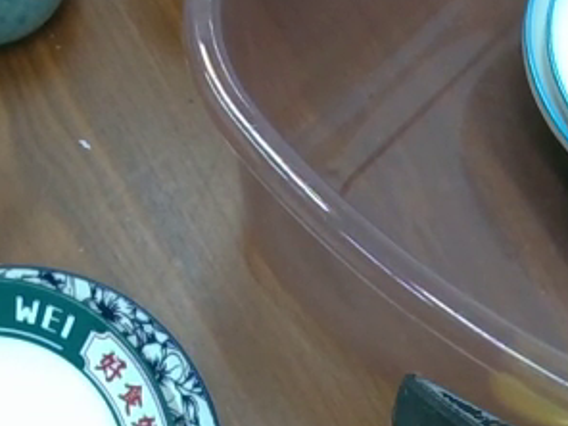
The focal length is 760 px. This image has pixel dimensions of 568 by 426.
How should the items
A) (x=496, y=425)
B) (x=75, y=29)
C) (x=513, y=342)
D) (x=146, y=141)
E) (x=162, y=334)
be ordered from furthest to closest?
1. (x=75, y=29)
2. (x=146, y=141)
3. (x=162, y=334)
4. (x=513, y=342)
5. (x=496, y=425)

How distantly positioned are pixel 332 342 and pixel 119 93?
0.639ft

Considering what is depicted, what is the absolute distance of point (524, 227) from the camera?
1.407ft

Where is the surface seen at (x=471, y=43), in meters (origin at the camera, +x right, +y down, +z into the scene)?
(0.110, -0.100, 0.486)

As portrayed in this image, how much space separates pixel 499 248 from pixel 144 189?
195 mm

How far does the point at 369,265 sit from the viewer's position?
23.9cm

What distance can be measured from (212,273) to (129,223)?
2.15 inches

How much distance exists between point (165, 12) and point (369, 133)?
0.490ft

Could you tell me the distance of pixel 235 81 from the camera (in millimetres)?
264

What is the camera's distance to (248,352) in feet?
1.26

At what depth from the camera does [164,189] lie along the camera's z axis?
1.390 feet

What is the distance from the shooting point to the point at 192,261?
1.326 feet

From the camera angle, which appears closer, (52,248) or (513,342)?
(513,342)

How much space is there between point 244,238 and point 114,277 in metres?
0.07

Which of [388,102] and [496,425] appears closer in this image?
[496,425]

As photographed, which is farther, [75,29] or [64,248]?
[75,29]

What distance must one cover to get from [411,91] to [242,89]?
22.3cm

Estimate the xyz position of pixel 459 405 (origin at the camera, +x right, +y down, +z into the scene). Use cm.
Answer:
(2.8, 3.1, 12.4)

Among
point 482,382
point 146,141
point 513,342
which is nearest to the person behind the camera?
point 513,342

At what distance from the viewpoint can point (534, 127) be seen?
1.510ft

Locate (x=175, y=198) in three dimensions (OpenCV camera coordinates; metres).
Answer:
(-0.061, -0.008, 0.421)

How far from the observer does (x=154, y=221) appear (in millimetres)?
413

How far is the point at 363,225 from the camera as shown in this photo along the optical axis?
242 mm
